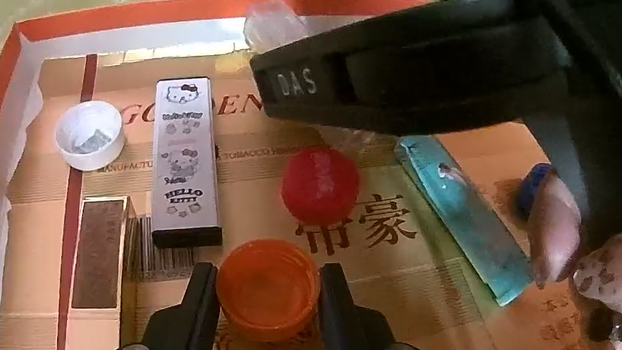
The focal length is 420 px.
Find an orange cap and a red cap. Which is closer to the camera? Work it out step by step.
Orange cap: at (269, 282), depth ≈ 12.0 cm
Red cap: at (321, 182), depth ≈ 15.3 cm
Comparison: 12.0 < 15.3
Closer: orange cap
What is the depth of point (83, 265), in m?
0.120
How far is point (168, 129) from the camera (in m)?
0.164
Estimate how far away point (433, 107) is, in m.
0.065
